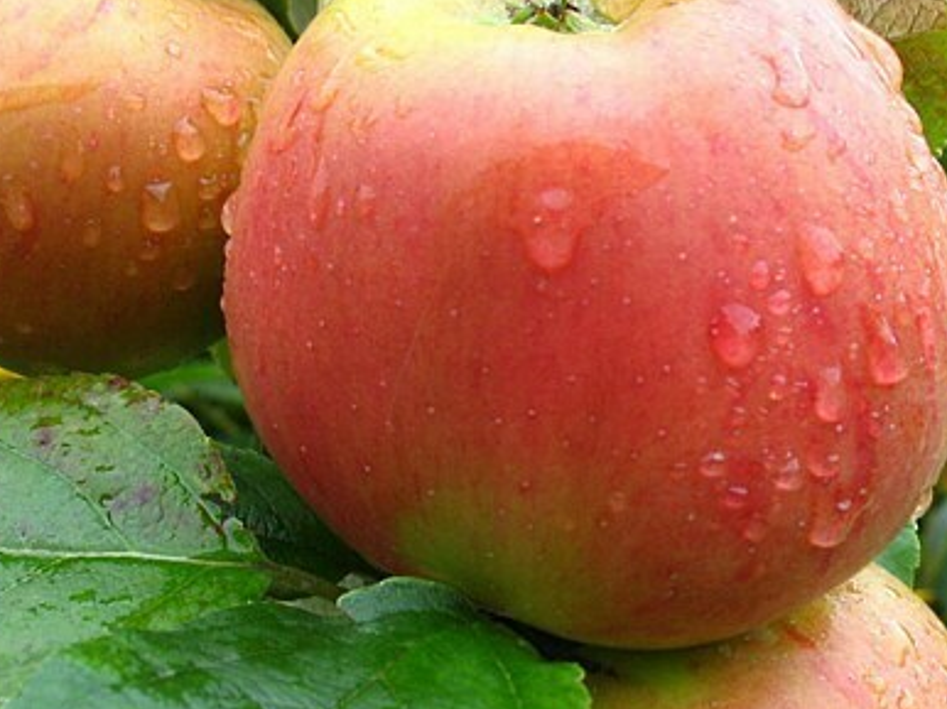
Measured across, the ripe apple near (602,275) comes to 7.5 centimetres.
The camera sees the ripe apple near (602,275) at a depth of 26.3 centimetres.
